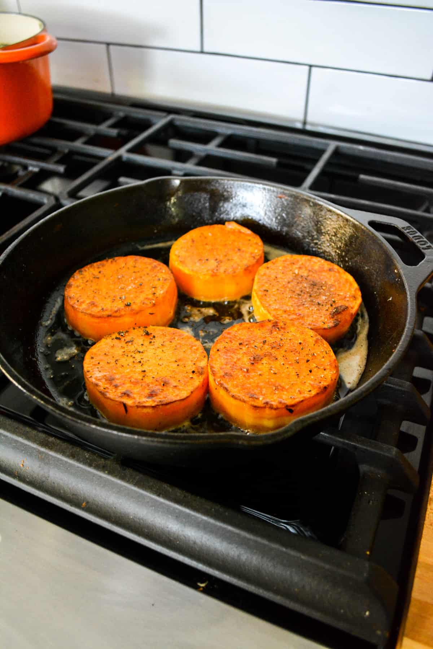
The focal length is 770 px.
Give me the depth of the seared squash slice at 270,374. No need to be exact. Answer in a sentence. From the viewpoint of this photo, the seared squash slice at 270,374 is 0.55 m away.
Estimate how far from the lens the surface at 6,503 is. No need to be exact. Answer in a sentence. The surface at 6,503 has a depth from the camera of 0.50 m.
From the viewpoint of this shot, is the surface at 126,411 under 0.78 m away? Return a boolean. true
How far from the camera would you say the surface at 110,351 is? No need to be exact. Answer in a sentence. The depth of the surface at 110,351 is 0.57 m.
